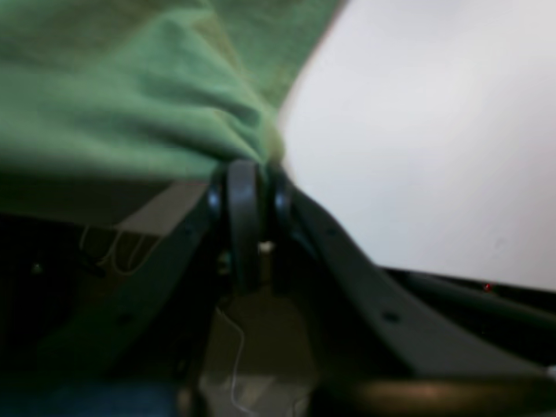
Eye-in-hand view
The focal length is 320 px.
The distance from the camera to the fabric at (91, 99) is 13.5 cm.
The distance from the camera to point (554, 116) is 26.6 cm.
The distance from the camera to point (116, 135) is 13.6 cm.
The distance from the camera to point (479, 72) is 23.4 cm.
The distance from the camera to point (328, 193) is 19.6 cm.
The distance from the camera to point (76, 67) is 13.5 cm.
